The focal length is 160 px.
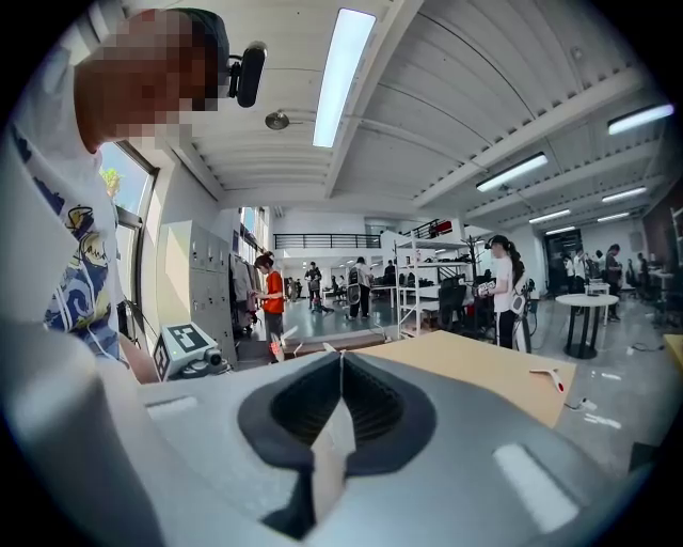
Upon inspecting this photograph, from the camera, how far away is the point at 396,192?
292.6cm

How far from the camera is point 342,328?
3171 mm

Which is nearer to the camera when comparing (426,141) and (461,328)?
(426,141)

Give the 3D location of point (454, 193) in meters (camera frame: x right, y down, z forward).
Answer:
(2.309, -1.624, 2.796)

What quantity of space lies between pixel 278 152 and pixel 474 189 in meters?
3.601

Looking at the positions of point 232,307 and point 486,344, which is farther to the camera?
point 232,307

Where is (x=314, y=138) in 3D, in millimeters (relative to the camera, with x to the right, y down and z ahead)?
(-272, -1219, 1215)

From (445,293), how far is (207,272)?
9.787ft

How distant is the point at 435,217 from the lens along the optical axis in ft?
11.022

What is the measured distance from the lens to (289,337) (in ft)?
8.719

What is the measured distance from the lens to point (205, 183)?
1.682 m

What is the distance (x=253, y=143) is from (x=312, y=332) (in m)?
3.102

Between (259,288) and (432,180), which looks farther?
(259,288)

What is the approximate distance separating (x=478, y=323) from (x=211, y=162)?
4492mm

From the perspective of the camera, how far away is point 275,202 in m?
2.488

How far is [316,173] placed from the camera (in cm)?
226.4

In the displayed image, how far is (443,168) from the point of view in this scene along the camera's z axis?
6.744 feet

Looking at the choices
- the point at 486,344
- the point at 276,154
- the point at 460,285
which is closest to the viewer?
the point at 486,344

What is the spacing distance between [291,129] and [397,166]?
1575 millimetres

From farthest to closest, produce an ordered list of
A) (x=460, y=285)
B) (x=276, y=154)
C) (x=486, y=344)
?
(x=460, y=285), (x=276, y=154), (x=486, y=344)

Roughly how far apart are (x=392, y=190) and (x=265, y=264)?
8.544 feet

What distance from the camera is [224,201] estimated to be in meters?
2.290

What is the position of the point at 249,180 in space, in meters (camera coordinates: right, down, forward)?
(-1.526, -1.470, 2.166)
